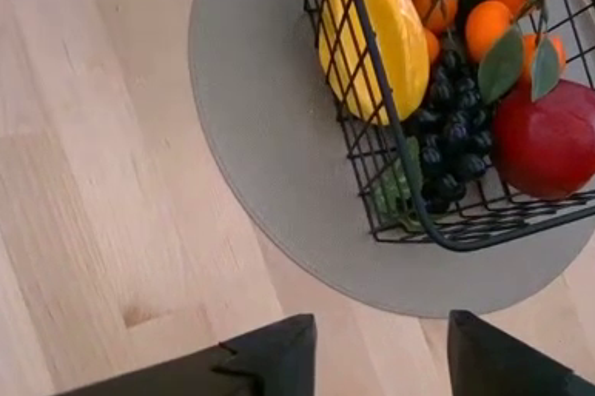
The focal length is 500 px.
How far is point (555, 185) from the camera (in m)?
0.341
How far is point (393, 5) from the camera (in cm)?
30.1
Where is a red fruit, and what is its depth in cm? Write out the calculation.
Position in the image: (554, 139)
Opposite edges: (554, 88), (554, 198)
Apparent size = 198 - 88 = 110 px
True size: about 7.4 cm
Depth = focal length * true size / apparent size = 500 * 7.4 / 110 = 33.6 cm
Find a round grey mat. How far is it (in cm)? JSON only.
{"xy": [255, 147], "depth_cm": 33.8}
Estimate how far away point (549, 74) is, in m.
0.330
